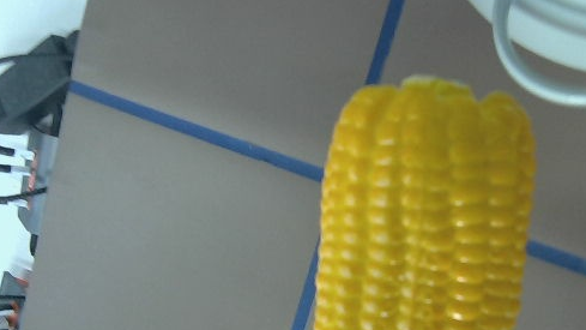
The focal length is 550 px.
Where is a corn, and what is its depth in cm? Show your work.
Pixel: (429, 174)
Endpoints: (318, 289), (517, 311)
Size in pixels = √((517 - 318)² + (311 - 289)²) = 200 px
Real size ≈ 5.0 cm
Distance = focal length × real size / size in pixels = 550 × 5.0 / 200 = 13.8 cm
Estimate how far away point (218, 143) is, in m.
0.383
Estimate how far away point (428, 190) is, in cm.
12.8
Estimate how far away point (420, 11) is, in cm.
33.9
